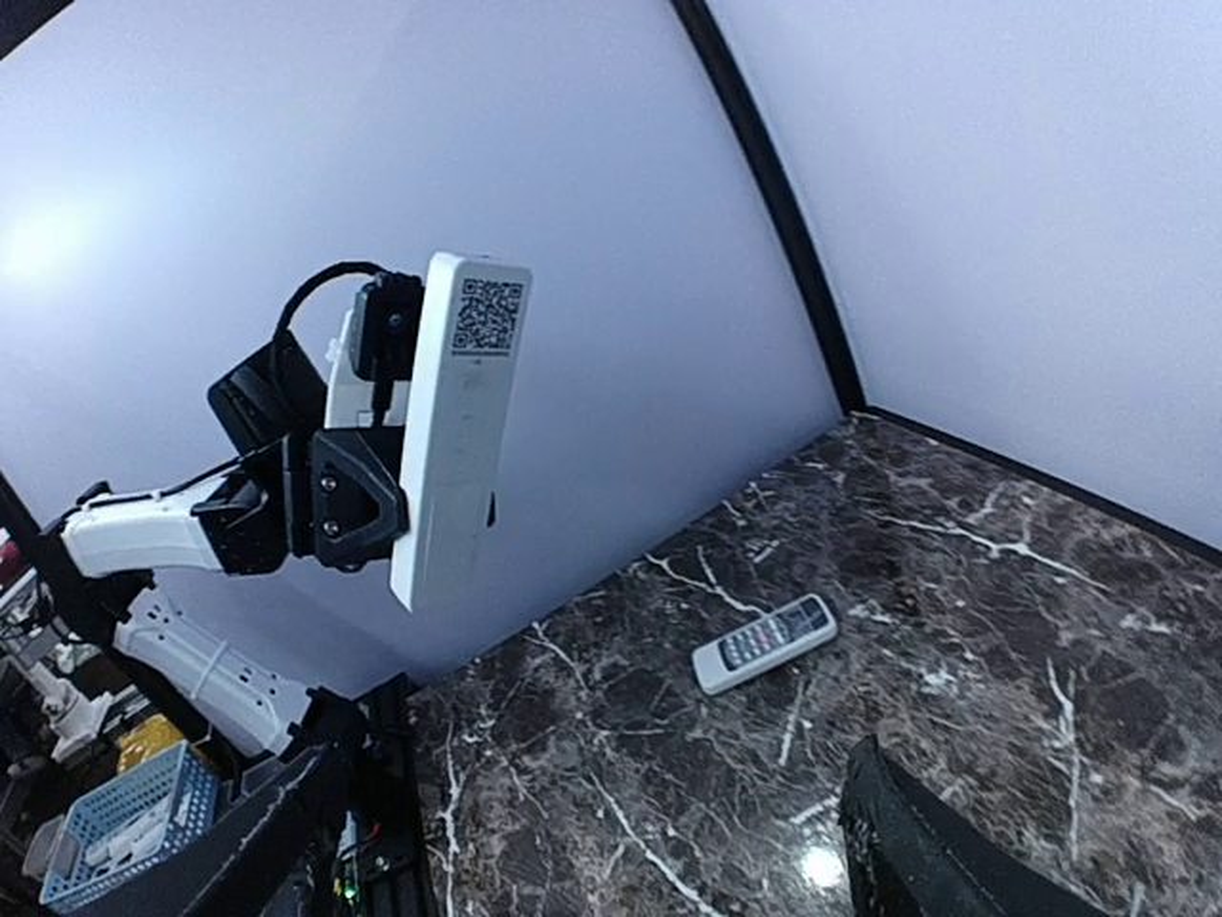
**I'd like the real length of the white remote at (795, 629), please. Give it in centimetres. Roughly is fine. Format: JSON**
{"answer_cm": 13}

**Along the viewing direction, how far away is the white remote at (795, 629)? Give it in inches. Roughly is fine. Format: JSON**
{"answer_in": 22}

